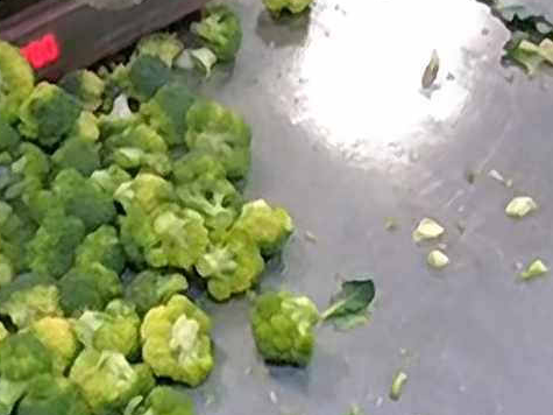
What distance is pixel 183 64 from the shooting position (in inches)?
31.08

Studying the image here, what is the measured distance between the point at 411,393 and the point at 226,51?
14.61 inches

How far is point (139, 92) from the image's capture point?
72.7 centimetres

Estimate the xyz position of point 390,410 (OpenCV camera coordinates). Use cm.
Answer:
(7.6, 13.4, 55.9)

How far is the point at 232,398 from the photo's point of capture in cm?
56.4

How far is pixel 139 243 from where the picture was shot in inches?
23.89

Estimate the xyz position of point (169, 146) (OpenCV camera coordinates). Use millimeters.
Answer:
(-89, -51, 705)

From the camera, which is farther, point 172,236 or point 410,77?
point 410,77

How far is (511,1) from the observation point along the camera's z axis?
88.2 centimetres

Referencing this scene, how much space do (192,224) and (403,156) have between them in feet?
0.701

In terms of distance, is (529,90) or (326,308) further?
(529,90)

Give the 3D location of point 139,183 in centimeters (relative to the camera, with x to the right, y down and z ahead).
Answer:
(-10.4, -1.8, 64.2)

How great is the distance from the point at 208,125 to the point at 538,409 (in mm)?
327

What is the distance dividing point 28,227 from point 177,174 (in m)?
0.121

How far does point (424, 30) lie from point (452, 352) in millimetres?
371

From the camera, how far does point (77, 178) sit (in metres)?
0.638

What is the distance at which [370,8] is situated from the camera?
0.868 metres

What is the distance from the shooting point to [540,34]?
0.835 metres

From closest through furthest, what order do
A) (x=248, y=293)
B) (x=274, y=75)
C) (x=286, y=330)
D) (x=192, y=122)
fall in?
(x=286, y=330), (x=248, y=293), (x=192, y=122), (x=274, y=75)

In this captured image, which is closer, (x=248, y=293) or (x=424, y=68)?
(x=248, y=293)

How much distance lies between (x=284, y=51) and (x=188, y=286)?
0.972ft

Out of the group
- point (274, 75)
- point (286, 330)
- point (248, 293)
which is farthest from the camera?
point (274, 75)

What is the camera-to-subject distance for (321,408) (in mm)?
560
